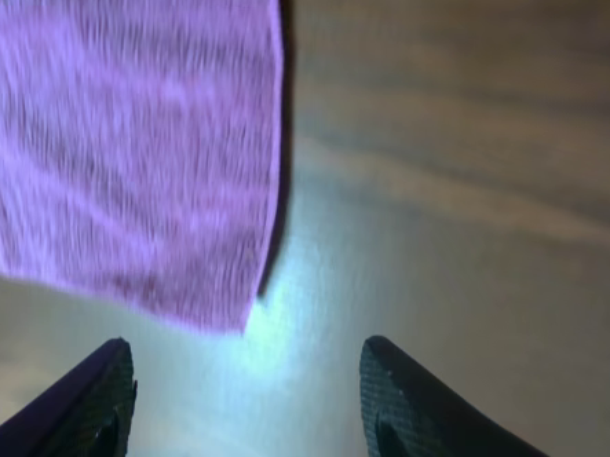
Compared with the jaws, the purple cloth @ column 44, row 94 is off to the left.
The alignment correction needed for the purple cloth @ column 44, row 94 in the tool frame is 10 centimeters to the left and 3 centimeters up.
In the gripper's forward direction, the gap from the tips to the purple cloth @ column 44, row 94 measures 15 centimeters.
